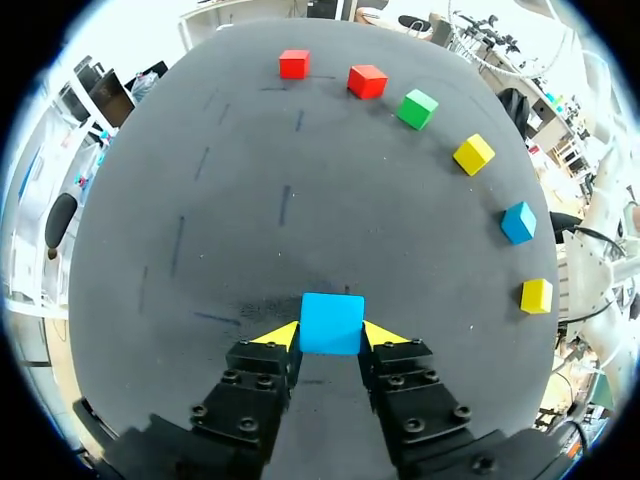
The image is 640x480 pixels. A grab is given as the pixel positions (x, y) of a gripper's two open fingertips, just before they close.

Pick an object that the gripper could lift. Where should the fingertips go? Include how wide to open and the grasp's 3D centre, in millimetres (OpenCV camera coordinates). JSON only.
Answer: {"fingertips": [[459, 141], [486, 172]], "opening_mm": 46, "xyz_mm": [158, -97, 178]}

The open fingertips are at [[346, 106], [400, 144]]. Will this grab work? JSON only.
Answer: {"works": false, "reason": "misses"}

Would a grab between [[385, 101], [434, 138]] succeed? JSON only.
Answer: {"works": true}

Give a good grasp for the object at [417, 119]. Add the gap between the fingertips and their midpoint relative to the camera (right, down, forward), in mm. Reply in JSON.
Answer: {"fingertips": [[395, 101], [435, 129]], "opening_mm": 53, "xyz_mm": [93, -141, 183]}

